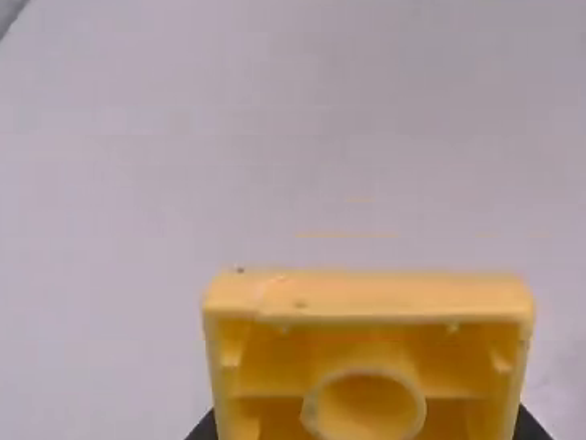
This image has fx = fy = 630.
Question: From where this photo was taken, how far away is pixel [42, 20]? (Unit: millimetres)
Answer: approx. 457 mm

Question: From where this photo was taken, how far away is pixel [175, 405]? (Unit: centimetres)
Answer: approx. 32.2 cm

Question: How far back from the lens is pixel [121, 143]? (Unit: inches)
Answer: approx. 15.7 in

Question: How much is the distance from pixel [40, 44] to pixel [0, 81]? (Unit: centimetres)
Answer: approx. 3.7 cm

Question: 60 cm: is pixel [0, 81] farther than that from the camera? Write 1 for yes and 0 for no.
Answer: 0

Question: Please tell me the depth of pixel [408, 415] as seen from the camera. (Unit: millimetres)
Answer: approx. 68 mm

